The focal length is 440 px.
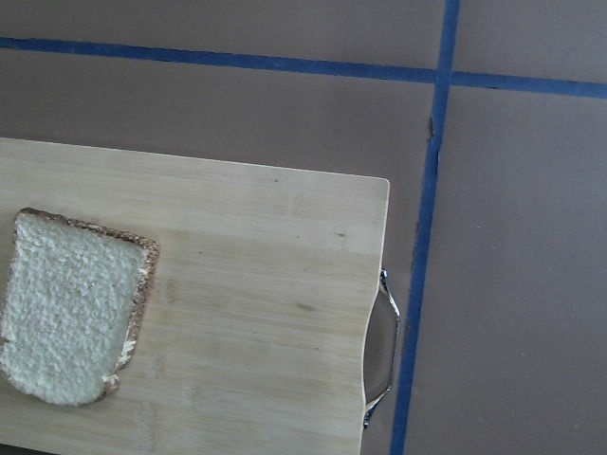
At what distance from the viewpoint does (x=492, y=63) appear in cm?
31.8

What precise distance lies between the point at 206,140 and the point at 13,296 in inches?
7.40

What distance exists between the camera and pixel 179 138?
34.4 cm

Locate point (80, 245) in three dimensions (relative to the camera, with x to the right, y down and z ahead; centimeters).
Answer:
(-16.8, 1.5, 32.7)

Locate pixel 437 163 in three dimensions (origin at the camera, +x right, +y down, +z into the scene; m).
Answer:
(0.098, -0.046, 0.322)

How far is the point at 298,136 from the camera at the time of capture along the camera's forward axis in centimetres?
33.4

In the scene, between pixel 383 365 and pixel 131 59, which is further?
pixel 131 59

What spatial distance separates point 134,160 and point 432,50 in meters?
0.239

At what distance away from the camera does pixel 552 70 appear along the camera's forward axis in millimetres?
313

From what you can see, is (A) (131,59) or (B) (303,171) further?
(A) (131,59)

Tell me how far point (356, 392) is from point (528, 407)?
0.125 meters

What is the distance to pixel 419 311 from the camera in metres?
0.323

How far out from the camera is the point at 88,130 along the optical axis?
1.156 feet

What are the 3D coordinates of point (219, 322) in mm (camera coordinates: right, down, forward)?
(-64, 72, 328)

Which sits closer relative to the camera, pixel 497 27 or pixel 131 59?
pixel 497 27

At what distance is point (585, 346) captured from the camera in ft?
1.022

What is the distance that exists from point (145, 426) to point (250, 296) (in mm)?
129

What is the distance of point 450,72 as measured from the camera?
321 millimetres

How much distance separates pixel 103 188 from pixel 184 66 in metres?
0.113

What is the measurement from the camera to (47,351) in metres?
0.330

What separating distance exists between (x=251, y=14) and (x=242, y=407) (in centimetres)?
29.8
